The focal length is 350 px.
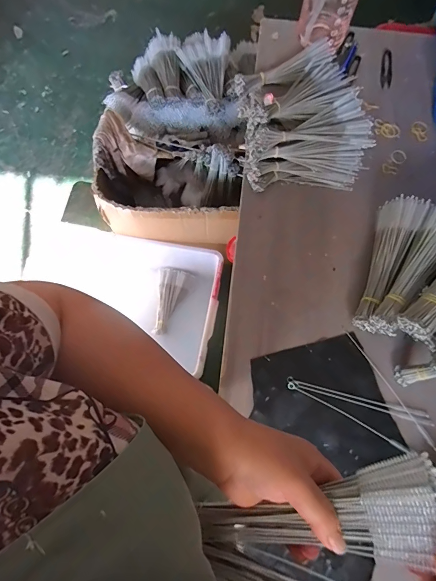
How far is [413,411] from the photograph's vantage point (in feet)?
1.911

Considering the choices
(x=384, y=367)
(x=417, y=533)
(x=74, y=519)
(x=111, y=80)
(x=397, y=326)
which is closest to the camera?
(x=74, y=519)

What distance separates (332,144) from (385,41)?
37.6 centimetres

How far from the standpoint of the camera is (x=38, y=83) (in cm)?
161.8

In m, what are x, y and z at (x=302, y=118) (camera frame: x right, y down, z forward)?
(0.162, -0.331, 0.677)

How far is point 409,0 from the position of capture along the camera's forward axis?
58.59 inches

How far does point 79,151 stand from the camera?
1513 mm

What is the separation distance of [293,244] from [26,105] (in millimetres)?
1550

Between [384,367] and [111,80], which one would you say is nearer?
[384,367]

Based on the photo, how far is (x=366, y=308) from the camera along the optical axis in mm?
597

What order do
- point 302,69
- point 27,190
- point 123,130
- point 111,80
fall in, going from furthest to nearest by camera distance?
point 27,190
point 111,80
point 123,130
point 302,69

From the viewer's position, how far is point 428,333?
52.3 cm

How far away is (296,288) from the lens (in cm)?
65.3

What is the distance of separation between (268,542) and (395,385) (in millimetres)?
408

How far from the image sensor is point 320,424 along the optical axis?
1.895ft

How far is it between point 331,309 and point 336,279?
0.059 meters

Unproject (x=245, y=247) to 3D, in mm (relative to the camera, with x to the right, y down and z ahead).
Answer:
(51, -82, 669)

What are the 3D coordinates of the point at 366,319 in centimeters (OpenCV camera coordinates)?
(24.8, 4.9, 58.9)

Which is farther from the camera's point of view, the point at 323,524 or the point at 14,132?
the point at 14,132

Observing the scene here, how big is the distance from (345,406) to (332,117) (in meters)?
0.521

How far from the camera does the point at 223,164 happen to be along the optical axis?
3.261ft

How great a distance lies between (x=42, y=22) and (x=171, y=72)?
1104mm

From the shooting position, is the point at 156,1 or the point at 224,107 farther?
the point at 156,1
